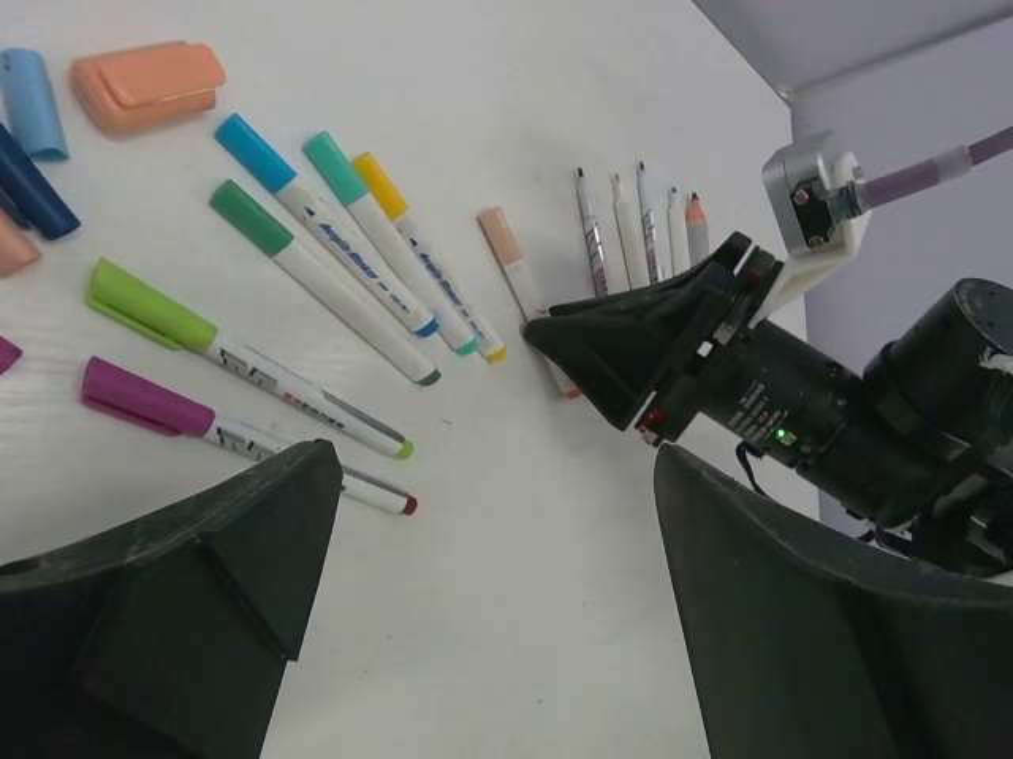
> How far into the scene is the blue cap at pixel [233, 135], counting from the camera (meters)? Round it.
~0.23 meters
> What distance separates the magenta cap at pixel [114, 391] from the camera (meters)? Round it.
~0.19 meters
